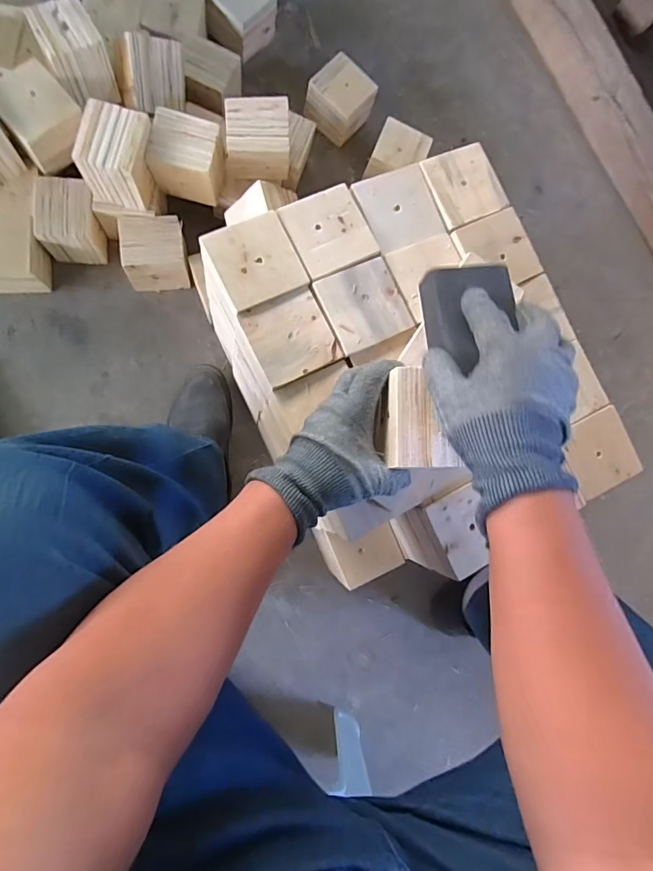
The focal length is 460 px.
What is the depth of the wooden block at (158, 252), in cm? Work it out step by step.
Endpoints: (153, 215), (153, 292)
Physical size ≈ 12.7 cm
Apparent size = 292 - 215 = 77 px
Depth = focal length * physical size / apparent size = 460 * 12.7 / 77 = 75.9 cm
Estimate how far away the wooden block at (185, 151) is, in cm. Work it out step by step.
Endpoints: (185, 113), (185, 200)
Physical size ≈ 13.1 cm
Apparent size = 200 - 113 = 87 px
Depth = focal length * physical size / apparent size = 460 * 13.1 / 87 = 69.3 cm
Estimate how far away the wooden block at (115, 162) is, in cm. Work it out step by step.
Endpoints: (113, 103), (113, 207)
Physical size ≈ 14.8 cm
Apparent size = 207 - 103 = 104 px
Depth = focal length * physical size / apparent size = 460 * 14.8 / 104 = 65.5 cm
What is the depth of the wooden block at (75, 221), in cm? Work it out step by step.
Endpoints: (71, 178), (72, 263)
Physical size ≈ 13.5 cm
Apparent size = sqrt((72 - 71)^2 + (263 - 178)^2) = 85 px
Depth = focal length * physical size / apparent size = 460 * 13.5 / 85 = 73.1 cm
